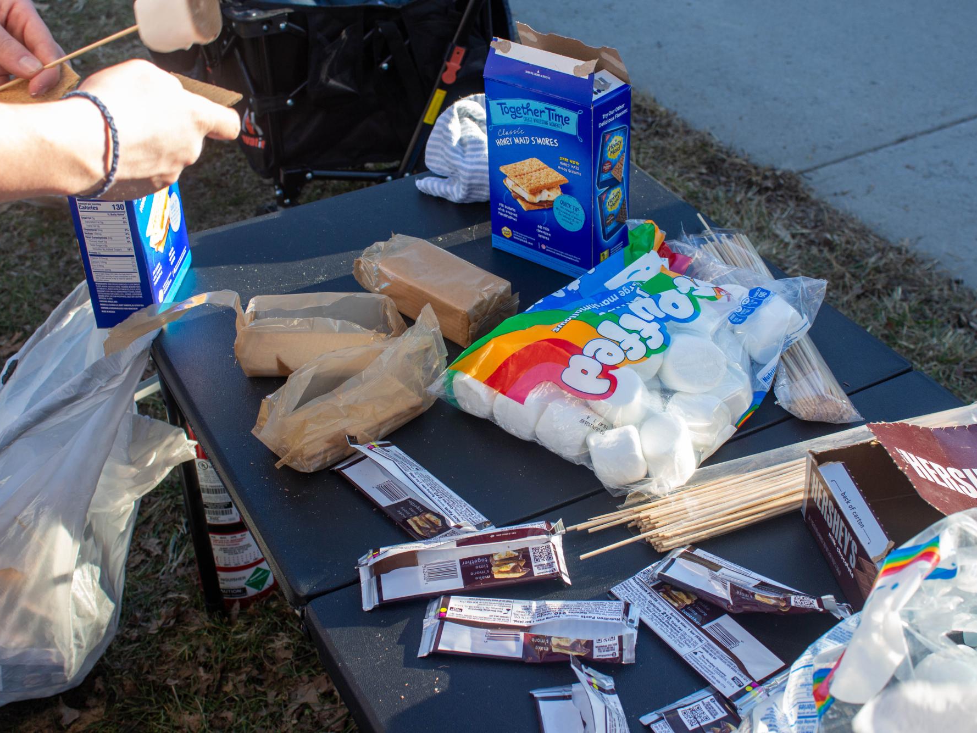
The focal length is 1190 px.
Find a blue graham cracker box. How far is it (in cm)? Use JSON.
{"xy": [557, 148], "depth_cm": 106.3}
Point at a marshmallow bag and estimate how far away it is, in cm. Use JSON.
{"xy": [637, 362], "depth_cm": 93.8}
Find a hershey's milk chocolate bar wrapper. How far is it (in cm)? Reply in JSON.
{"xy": [529, 628], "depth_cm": 80.8}
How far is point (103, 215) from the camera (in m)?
1.003
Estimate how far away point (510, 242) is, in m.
1.168
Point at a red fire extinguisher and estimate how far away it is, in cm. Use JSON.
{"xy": [232, 539], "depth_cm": 123.4}
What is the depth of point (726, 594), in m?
0.819
